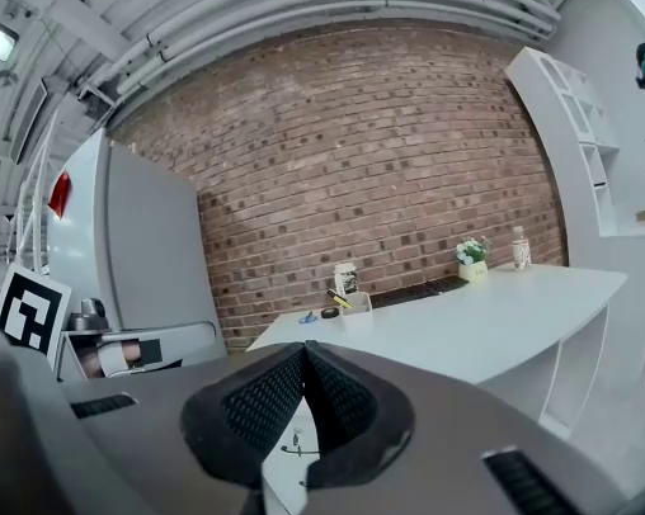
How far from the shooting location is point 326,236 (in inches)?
33.54

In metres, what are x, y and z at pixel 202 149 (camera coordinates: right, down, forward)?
(-0.671, -0.613, 0.867)

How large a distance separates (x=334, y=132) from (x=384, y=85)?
412mm

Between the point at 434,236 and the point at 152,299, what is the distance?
1146 millimetres

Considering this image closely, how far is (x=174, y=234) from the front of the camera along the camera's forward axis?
645mm

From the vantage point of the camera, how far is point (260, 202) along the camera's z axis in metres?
0.86

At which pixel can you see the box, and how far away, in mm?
[354, 298], 648 mm

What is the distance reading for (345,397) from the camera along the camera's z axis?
71 mm

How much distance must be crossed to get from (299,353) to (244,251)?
867 millimetres

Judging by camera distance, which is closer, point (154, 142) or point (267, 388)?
point (267, 388)

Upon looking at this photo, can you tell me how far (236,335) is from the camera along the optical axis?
0.91 meters

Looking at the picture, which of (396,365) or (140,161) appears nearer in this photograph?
(396,365)

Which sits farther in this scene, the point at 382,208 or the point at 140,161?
the point at 382,208

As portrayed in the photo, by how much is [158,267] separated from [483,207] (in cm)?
142.5

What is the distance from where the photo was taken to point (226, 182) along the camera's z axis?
2.848 ft

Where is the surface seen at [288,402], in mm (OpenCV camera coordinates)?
(-16, 77, 87)

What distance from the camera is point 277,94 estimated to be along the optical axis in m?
0.82

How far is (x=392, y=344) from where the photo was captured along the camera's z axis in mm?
448
